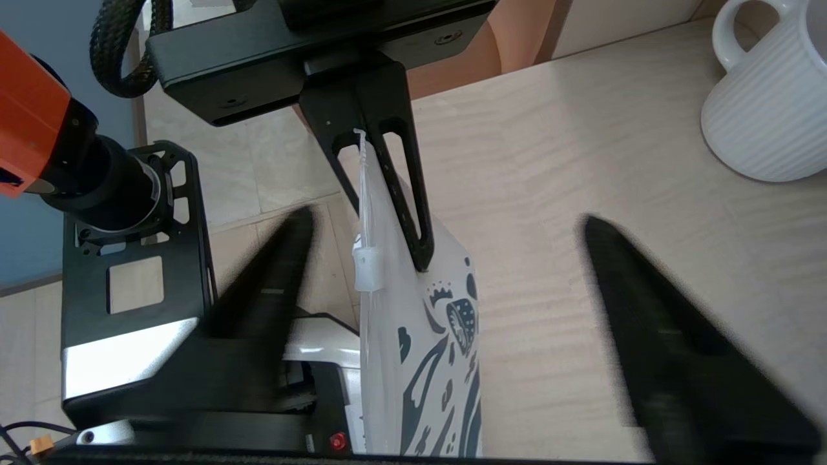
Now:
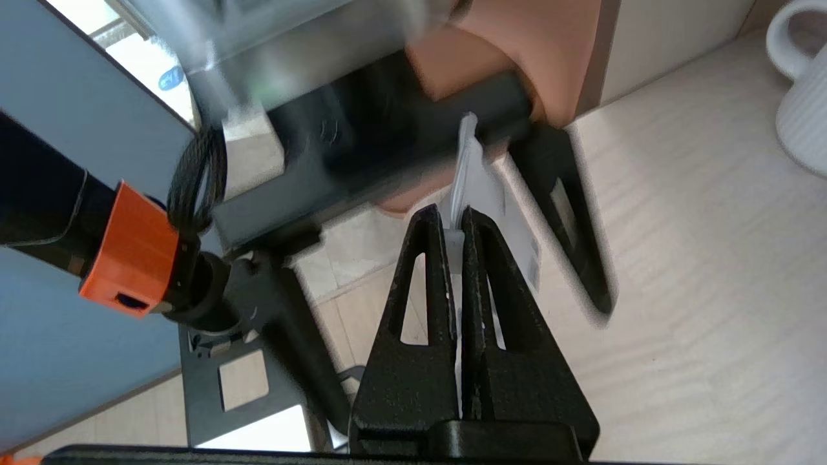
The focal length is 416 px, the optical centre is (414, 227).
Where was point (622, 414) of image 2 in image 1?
[510, 354]
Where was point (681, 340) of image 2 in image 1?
[576, 293]
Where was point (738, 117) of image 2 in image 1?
[672, 98]
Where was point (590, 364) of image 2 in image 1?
[491, 305]
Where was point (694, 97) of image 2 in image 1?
[639, 70]
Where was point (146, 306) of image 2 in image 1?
[20, 182]
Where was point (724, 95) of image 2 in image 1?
[665, 73]
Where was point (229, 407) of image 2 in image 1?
[115, 310]
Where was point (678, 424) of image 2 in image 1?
[557, 367]
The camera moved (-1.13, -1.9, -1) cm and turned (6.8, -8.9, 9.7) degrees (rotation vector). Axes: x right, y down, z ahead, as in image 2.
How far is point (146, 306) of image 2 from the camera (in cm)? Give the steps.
Match in image 1: (20, 182)
Lens distortion: small
Corrected for the turn = (20, 182) rotated by (-6.8, 8.9, -9.7) degrees = (129, 288)
Disparity in y = 288 - 306 = -18 px
Pixels from centre = 288 - 227 = 61 px
Depth = (focal length * move down - pixels from centre * move ahead) / disparity = (416 * (-1.9) - 61 * (-1)) / (-18) = (-790.4 - (-61)) / (-18) = -729.4 / (-18) = 40.5 cm
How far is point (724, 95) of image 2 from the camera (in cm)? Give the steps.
Match in image 1: (665, 73)
Lens distortion: small
Corrected for the turn = (665, 73) rotated by (-6.8, 8.9, -9.7) degrees = (720, 66)
Disparity in y = 66 - 95 = -29 px
Pixels from centre = 66 - 227 = -161 px
Depth = (focal length * move down - pixels from centre * move ahead) / disparity = (416 * (-1.9) - (-161) * (-1)) / (-29) = (-790.4 - 161) / (-29) = -951.4 / (-29) = 32.8 cm
